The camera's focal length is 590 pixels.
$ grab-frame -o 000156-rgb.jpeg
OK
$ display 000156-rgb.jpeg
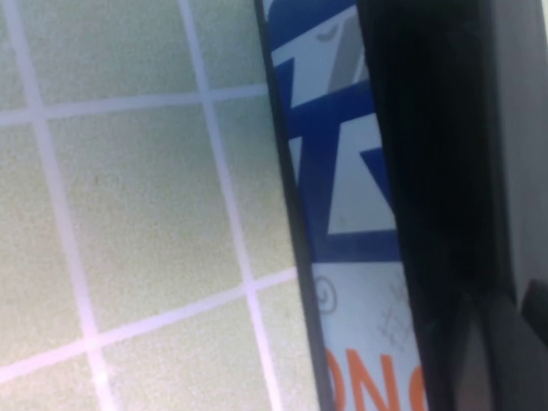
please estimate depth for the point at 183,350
135 millimetres

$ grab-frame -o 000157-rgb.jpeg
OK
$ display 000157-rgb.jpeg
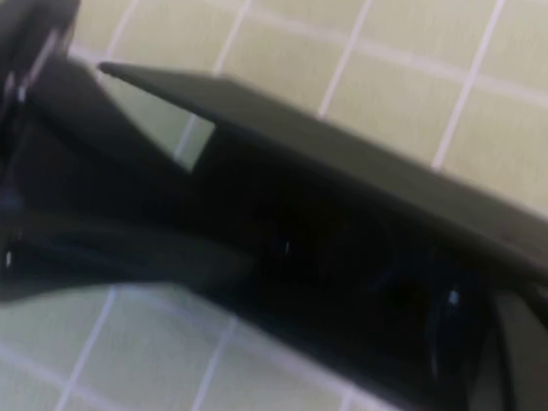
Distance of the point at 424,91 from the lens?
234 millimetres

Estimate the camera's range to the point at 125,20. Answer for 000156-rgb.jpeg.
137 millimetres

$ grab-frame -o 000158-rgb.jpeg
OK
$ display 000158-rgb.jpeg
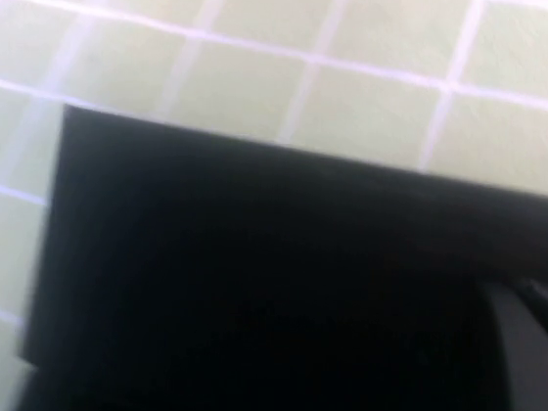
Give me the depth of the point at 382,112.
225 millimetres

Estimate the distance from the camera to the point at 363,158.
219 millimetres

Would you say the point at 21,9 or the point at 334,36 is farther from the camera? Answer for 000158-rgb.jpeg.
the point at 21,9

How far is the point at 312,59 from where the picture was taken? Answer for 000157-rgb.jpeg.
258 millimetres

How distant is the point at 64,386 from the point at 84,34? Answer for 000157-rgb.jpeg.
166 millimetres

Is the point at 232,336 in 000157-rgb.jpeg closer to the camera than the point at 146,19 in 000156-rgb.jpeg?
no

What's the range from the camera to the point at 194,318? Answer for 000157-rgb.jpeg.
226 millimetres

